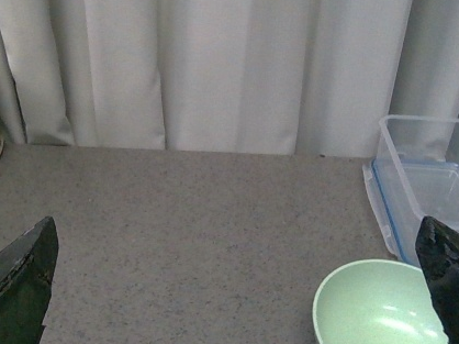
left shift needed to align gripper with the green bowl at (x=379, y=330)? (Y/N) N
Depth of the green bowl from the viewer? 38.8 centimetres
In the camera on the hand, the green bowl is how much up or down from the gripper center line? Down 28.0 centimetres
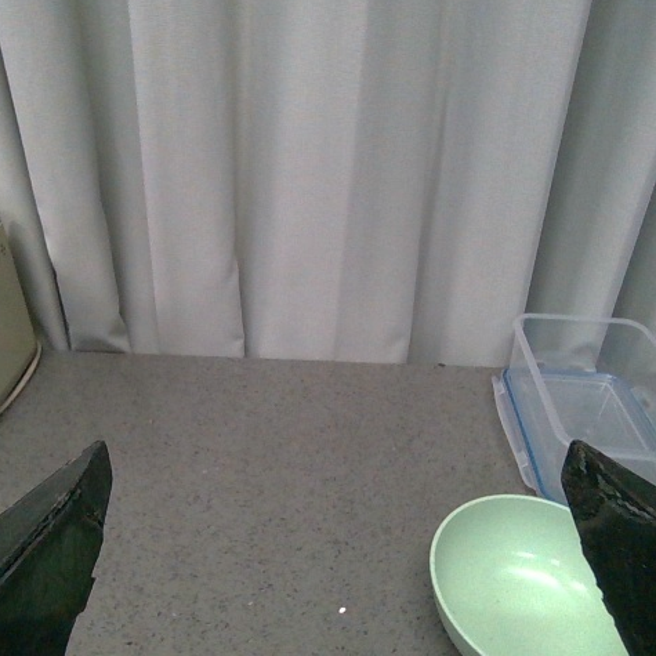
left shift needed to align gripper with the green bowl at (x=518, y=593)? (Y/N) N
Depth of the green bowl from the viewer? 38.4 centimetres
In the camera on the hand, the green bowl is how much up or down from the gripper center line? Down 28.2 centimetres
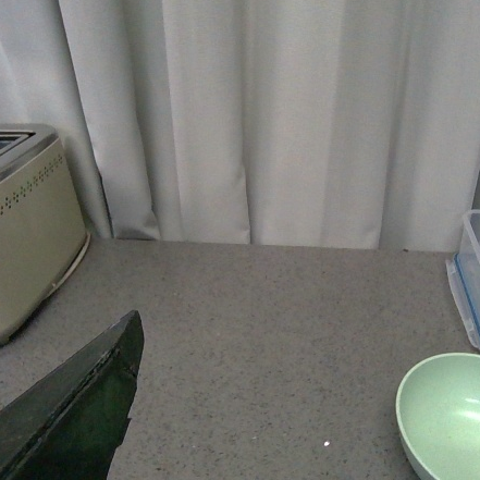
left shift needed to align gripper with the green bowl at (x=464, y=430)? (Y/N) N
Depth of the green bowl from the viewer? 38.3 centimetres
In the camera on the hand, the green bowl is how much up or down from the gripper center line? Down 28.1 centimetres
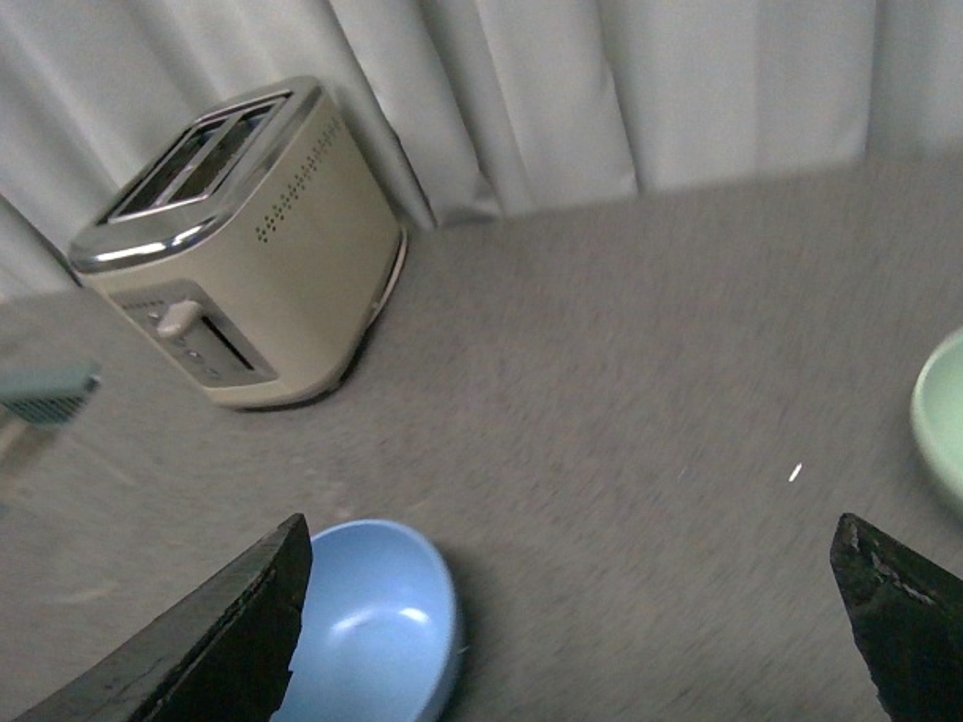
left shift needed to align gripper with the green bowl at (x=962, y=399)? (Y/N) N
Depth of the green bowl from the viewer? 32.1 centimetres
